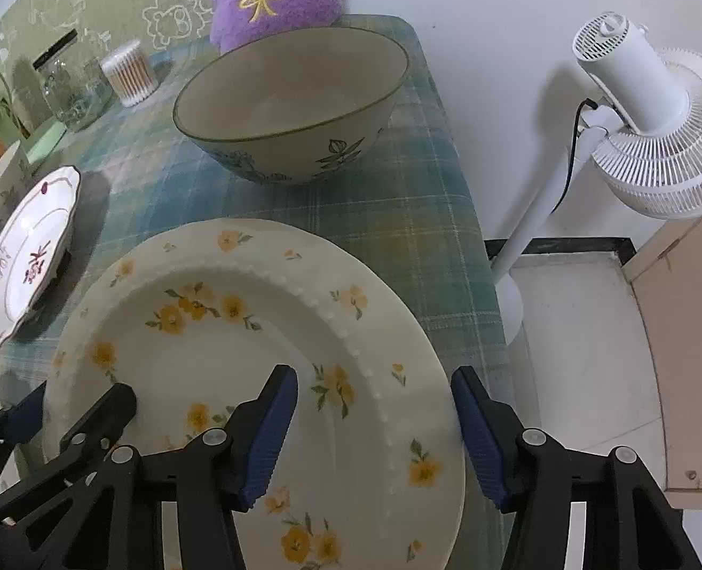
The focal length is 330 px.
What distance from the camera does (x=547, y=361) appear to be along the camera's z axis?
0.80m

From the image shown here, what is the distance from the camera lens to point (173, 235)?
0.14 meters

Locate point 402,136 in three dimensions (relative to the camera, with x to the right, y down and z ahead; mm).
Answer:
(33, -99, 202)

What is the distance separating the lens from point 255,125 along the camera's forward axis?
17.8cm

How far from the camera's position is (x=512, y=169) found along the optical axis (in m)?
0.61

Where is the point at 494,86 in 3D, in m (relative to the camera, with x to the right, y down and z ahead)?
(0.226, -0.326, 0.426)

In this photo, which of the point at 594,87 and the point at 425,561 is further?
the point at 594,87

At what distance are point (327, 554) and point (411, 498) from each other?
45 mm

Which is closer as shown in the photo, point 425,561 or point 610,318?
point 425,561

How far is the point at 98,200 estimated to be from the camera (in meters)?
0.22

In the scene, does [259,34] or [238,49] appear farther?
[259,34]

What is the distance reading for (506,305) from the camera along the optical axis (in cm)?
85.4

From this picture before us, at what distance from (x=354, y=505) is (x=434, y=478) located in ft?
0.11

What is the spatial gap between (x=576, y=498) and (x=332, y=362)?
0.09m

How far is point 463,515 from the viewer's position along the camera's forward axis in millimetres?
107

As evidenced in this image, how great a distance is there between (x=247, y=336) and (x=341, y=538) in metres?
0.09

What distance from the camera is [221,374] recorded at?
13.6 centimetres
